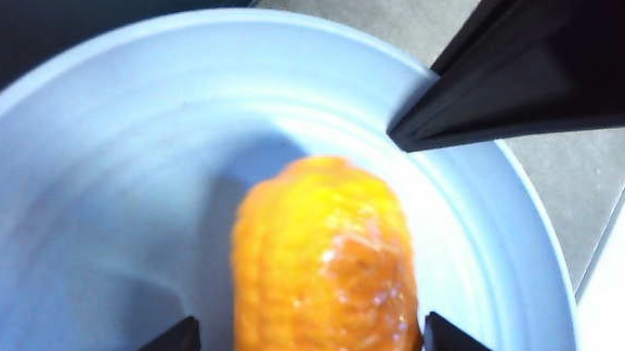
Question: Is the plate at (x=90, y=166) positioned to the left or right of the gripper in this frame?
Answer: left

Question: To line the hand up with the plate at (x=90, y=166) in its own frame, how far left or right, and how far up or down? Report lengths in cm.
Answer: 5.6 left and 3.8 up

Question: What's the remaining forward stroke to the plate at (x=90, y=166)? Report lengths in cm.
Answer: 1.4

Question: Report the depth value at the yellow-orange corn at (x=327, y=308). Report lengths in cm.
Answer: 10.8

